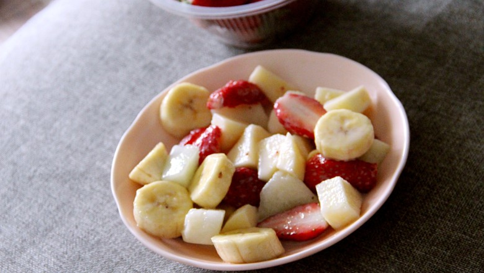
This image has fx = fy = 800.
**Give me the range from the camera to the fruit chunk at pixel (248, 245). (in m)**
about 0.380 m

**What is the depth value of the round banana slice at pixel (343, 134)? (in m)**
about 0.408 m

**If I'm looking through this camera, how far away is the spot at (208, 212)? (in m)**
about 0.403 m

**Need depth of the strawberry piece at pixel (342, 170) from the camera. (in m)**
about 0.407 m

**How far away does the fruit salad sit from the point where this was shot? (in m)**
about 0.428 m

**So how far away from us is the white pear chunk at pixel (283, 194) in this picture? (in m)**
about 0.407 m

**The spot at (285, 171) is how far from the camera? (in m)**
about 0.410 m

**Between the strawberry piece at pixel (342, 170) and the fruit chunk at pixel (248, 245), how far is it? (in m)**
about 0.065 m

